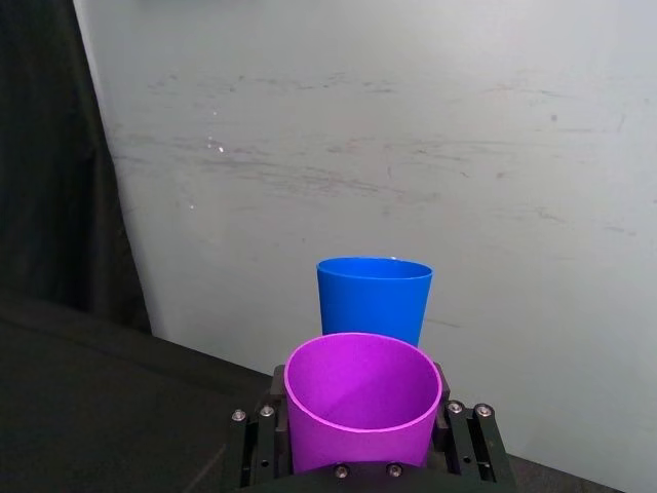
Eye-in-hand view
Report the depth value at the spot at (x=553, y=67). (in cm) 44.3
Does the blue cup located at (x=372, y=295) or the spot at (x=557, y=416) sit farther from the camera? spot at (x=557, y=416)
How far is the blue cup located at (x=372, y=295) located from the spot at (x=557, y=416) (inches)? 20.0
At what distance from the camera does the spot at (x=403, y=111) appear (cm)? 53.2
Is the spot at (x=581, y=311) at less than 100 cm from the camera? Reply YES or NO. YES
